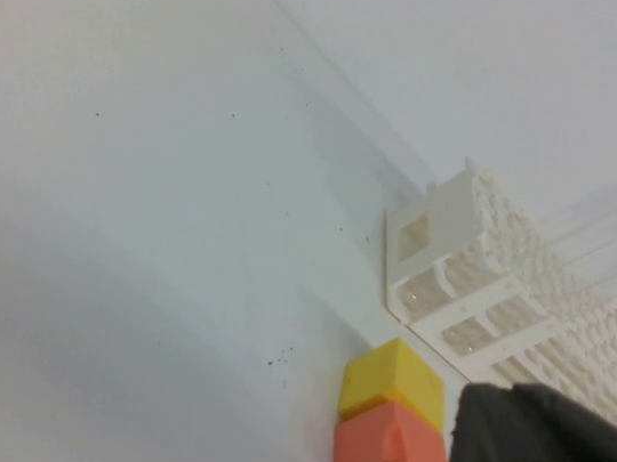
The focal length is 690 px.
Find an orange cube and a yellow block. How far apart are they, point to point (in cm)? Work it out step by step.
Orange cube: pixel (390, 453), depth ~ 28.0 cm
Yellow block: pixel (392, 373), depth ~ 31.1 cm
Gap across the image ~ 2.8 cm
Depth gap = 31.1 - 28.0 = 3.1 cm
Straight-line distance = sqrt(gap across the image**2 + depth gap**2) = sqrt(2.8**2 + 3.1**2) = 4.2 cm
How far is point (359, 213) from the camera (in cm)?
45.7
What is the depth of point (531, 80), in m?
0.59
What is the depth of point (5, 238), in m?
0.25
